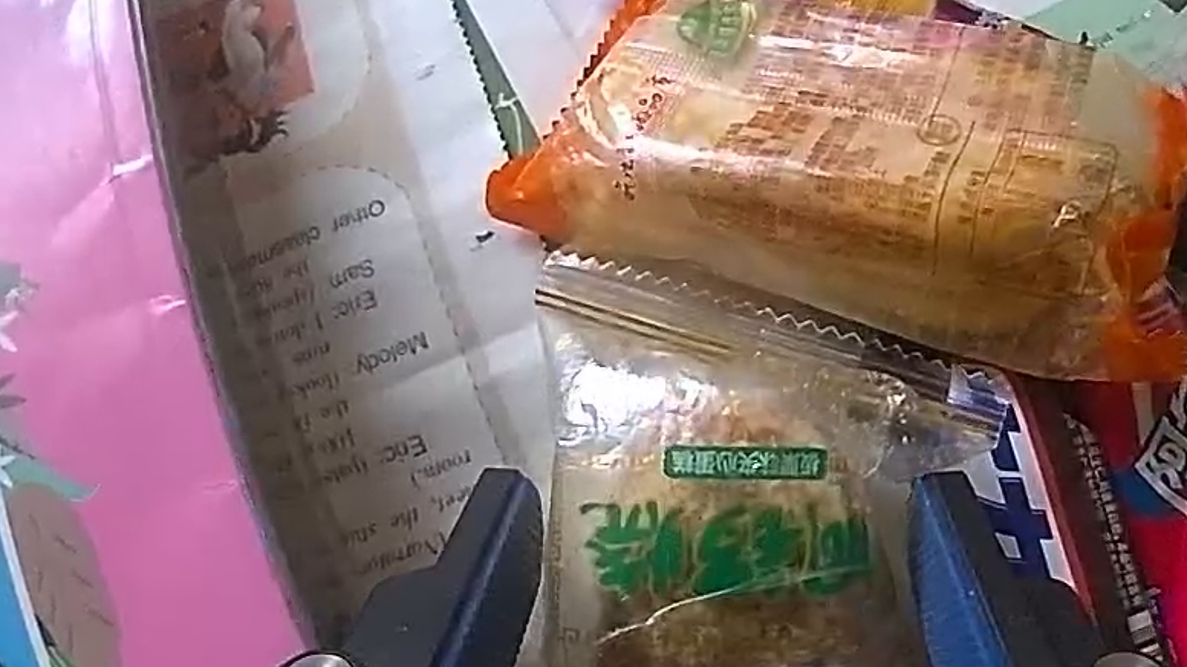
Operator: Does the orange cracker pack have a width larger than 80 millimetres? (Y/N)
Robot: N
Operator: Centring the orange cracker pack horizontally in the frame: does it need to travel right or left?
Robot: left
